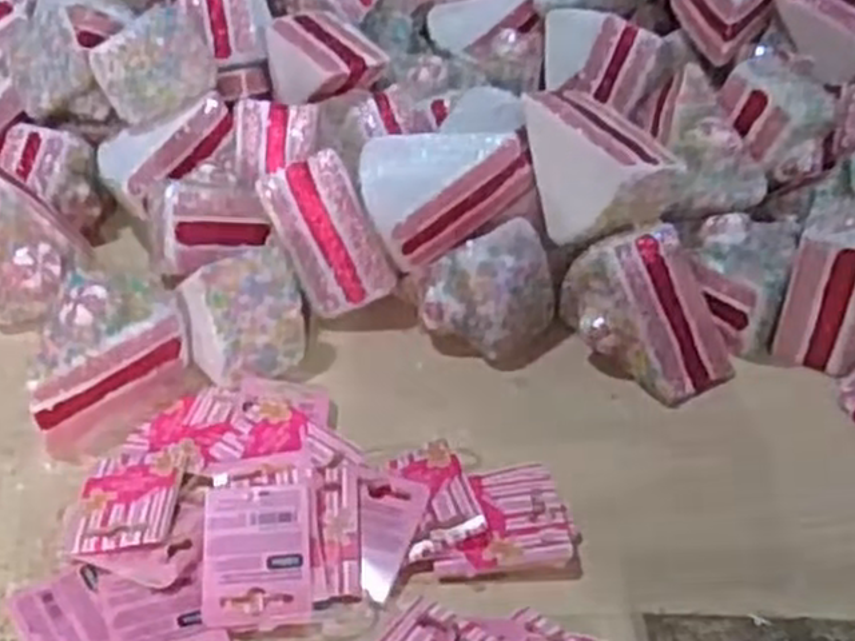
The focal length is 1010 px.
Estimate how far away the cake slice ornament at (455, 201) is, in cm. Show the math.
Edges: (359, 184), (532, 184)
True span ≈ 9.7 cm
Span in pixels = 532 - 359 = 173 px
Distance = focal length × true span / span in pixels = 1010 × 9.7 / 173 = 56.6 cm
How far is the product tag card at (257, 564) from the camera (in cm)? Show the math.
Edges: (257, 486), (257, 626)
True span ≈ 6.0 cm
Span in pixels = 626 - 486 = 140 px
Distance = focal length × true span / span in pixels = 1010 × 6.0 / 140 = 43.3 cm
